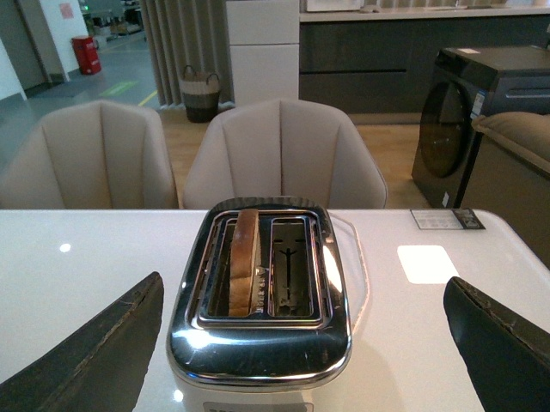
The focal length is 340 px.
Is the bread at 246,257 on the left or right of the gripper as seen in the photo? To reach the bread at 246,257, the hand has to go left.
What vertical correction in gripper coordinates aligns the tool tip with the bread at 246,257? In the gripper's frame, the vertical correction needed to align with the bread at 246,257 is 11.8 cm down.
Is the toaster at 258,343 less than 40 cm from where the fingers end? Yes.
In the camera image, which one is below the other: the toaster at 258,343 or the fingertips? The toaster at 258,343 appears below the fingertips in the camera image.
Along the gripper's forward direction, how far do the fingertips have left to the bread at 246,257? Ignoring sideways offset, the bread at 246,257 is ahead of the fingertips along the tool axis by 16.5 cm.
